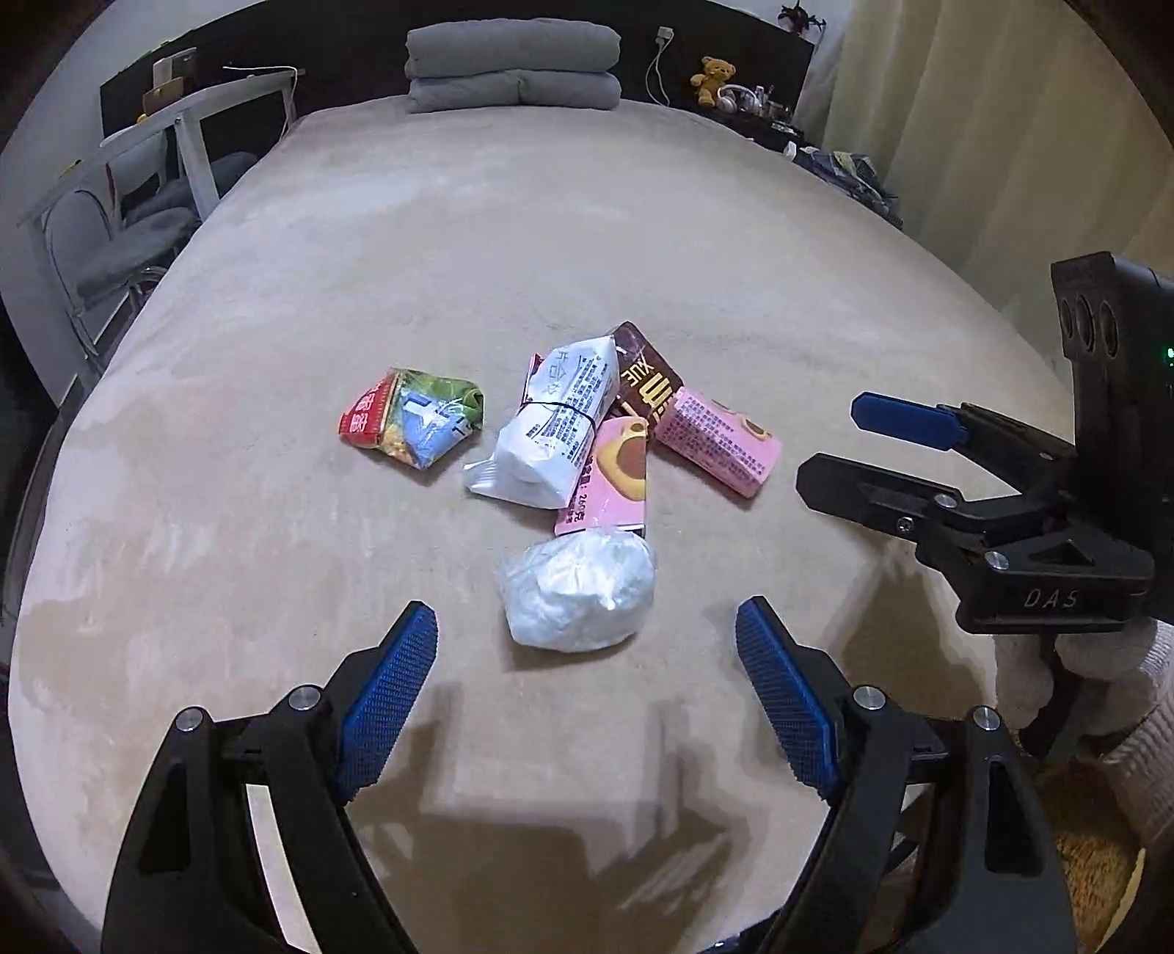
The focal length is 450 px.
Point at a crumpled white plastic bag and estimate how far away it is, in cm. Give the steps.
Position in the image: (579, 591)
Edges: (503, 606), (654, 578)
Apparent size = sqrt((654 - 503)**2 + (606 - 578)**2) = 154 px
Real size ~ 5.2 cm
Distance = focal length * real size / apparent size = 450 * 5.2 / 154 = 15.2 cm
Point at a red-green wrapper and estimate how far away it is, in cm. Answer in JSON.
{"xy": [412, 418], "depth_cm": 19.8}
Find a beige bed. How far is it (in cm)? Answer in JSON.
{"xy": [366, 293], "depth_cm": 27.8}
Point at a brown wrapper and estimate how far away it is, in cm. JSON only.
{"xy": [650, 374], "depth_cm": 24.1}
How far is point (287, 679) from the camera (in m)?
0.142
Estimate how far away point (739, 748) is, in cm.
16.3
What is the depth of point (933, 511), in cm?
9.5
